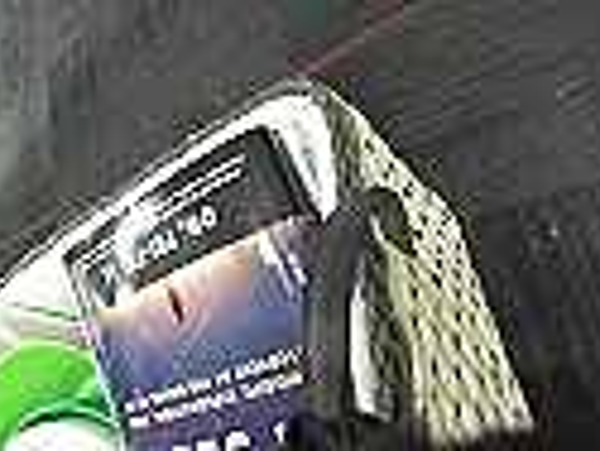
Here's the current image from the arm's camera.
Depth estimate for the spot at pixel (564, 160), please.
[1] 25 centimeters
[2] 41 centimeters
2
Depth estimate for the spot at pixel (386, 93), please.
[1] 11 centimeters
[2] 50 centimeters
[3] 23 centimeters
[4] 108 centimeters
2
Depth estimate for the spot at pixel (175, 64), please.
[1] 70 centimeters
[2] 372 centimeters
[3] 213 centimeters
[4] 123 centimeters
1
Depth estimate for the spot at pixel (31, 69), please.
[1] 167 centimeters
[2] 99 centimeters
2
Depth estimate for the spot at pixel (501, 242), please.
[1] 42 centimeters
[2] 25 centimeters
1
